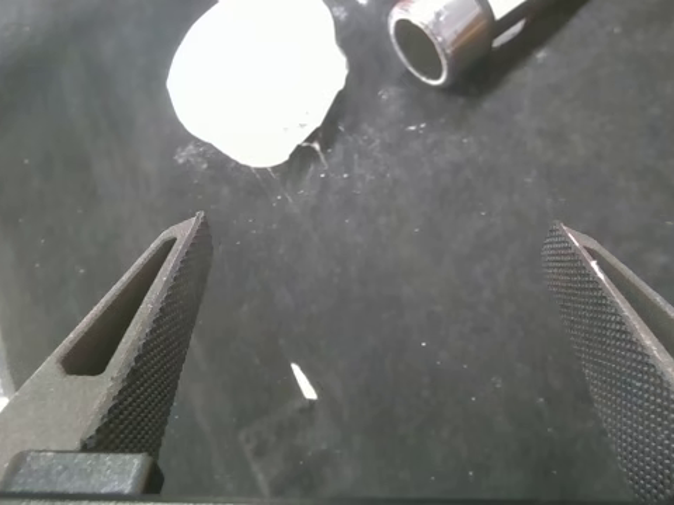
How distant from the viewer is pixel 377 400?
0.219m

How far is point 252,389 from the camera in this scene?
0.804 feet

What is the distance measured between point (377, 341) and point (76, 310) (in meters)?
0.213

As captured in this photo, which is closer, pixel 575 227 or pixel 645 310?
pixel 645 310

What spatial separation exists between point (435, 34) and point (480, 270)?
0.370 ft

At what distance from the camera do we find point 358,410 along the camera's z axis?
0.221 m

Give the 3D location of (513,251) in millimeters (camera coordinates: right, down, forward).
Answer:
(83, 0, 214)

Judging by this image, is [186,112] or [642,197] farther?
[186,112]

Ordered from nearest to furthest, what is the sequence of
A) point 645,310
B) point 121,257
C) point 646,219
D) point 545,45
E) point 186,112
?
point 645,310
point 646,219
point 545,45
point 186,112
point 121,257

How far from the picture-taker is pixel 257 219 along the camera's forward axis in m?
0.273

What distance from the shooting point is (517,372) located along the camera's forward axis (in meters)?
0.200

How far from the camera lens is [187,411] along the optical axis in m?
0.257

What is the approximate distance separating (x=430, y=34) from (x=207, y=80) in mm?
135

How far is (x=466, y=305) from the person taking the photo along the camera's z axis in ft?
0.706

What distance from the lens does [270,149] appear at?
10.49 inches

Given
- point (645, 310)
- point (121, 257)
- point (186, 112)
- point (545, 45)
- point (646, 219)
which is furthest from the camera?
point (121, 257)

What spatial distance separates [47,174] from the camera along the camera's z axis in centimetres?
35.6

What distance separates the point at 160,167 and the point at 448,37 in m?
0.204

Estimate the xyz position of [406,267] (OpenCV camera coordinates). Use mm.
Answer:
(35, 8, 231)

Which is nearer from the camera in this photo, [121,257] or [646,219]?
[646,219]

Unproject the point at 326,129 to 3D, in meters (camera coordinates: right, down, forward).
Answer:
(-0.006, -0.073, 0.272)

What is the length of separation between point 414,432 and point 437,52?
189 millimetres

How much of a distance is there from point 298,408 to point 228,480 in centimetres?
5.4
